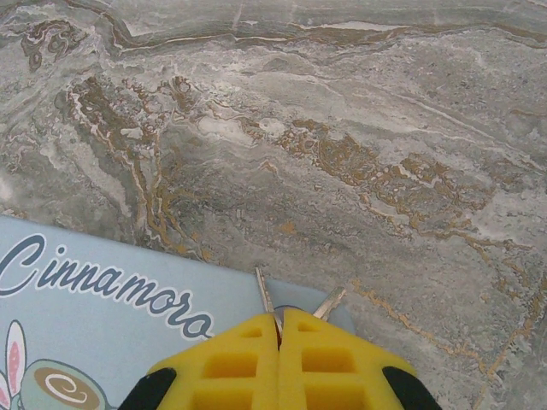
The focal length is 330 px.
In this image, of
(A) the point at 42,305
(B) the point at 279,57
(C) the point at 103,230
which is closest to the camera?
(A) the point at 42,305

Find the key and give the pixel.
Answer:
(264,293)

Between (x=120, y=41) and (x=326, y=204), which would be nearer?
(x=326, y=204)

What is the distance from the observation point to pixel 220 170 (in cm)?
20.3

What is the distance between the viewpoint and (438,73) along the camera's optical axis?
20.6cm

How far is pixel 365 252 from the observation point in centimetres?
17.8

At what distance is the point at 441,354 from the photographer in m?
0.16

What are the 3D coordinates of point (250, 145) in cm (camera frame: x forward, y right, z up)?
(20.6, -1.5, 3.7)

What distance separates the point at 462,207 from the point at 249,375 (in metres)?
0.15

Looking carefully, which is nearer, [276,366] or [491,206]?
[276,366]

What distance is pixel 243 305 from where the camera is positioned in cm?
11.0

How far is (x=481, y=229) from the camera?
0.571 feet

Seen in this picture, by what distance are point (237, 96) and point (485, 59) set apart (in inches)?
6.20

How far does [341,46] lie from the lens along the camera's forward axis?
22.1 centimetres

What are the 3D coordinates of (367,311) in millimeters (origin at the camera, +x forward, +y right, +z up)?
(168, 47, -54)

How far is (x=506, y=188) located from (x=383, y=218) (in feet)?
0.22

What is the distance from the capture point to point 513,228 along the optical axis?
0.565ft
